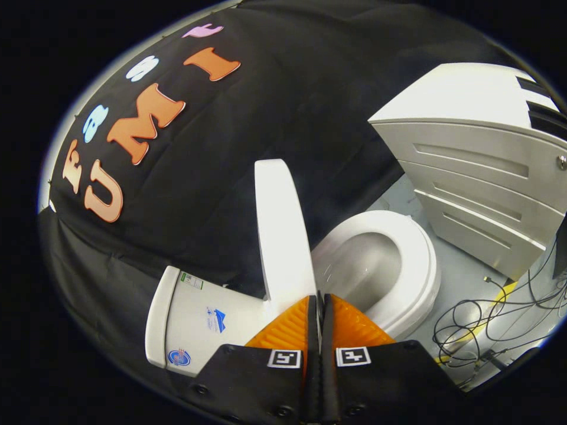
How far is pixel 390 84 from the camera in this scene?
747 millimetres

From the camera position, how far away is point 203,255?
1111mm

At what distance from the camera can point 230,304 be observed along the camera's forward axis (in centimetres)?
51.0

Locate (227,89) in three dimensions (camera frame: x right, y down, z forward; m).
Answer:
(-0.303, -0.668, 0.716)

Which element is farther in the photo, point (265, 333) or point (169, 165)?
point (169, 165)

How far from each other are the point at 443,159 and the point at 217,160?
34.86 inches

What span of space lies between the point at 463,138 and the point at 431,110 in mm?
78

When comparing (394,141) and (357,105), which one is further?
(357,105)

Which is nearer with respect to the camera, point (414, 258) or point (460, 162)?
point (460, 162)

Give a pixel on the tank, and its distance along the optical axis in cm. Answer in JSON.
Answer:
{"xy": [195, 321], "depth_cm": 36.7}

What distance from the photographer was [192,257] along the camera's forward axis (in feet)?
3.620

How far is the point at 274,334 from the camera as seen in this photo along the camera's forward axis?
8.6 cm

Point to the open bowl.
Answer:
(364, 265)

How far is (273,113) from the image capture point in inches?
32.03

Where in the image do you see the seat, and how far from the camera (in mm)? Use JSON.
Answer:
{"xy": [408, 265], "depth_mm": 289}

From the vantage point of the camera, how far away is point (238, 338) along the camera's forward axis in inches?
15.12

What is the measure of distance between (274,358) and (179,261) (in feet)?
4.193

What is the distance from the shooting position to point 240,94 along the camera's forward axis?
74.1 centimetres

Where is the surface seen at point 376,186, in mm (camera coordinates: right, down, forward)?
(583, -199, 1119)

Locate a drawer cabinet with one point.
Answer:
(485,189)

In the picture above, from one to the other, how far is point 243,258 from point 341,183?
802 millimetres

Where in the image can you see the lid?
(284, 230)
